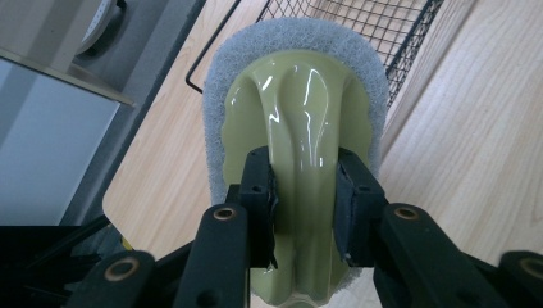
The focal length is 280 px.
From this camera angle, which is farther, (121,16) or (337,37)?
(121,16)

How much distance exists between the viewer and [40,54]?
1010 mm

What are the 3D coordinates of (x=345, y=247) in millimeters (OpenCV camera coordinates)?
(22, 28, 83)

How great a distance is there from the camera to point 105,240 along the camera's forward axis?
120.5 centimetres

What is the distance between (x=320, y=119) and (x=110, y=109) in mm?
1428

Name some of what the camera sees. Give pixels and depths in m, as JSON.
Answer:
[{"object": "pale green handle", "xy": [306, 148], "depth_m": 0.088}]

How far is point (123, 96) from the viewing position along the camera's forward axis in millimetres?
1349

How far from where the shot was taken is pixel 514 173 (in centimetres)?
23.0

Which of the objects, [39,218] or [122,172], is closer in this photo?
[122,172]

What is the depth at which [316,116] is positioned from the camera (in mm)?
88

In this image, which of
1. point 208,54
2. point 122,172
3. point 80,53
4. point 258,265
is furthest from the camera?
point 80,53

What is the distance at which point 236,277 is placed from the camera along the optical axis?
52mm

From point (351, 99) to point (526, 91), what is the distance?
9.31 inches

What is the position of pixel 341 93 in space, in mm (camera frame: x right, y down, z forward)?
(22, -19, 88)

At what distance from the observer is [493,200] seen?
0.23m

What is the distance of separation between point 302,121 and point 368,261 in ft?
0.15

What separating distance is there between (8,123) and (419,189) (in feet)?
4.37

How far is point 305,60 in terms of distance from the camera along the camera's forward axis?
8.9 centimetres
